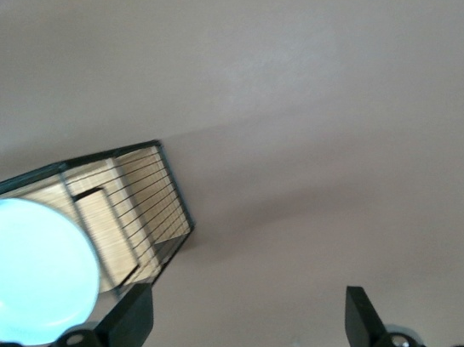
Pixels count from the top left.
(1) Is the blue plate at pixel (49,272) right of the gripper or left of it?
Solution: Left
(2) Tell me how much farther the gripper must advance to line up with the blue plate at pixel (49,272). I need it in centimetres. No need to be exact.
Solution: Approx. 23 cm
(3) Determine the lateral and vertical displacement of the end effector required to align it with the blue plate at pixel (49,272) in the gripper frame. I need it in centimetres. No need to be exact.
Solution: 26 cm left and 9 cm down
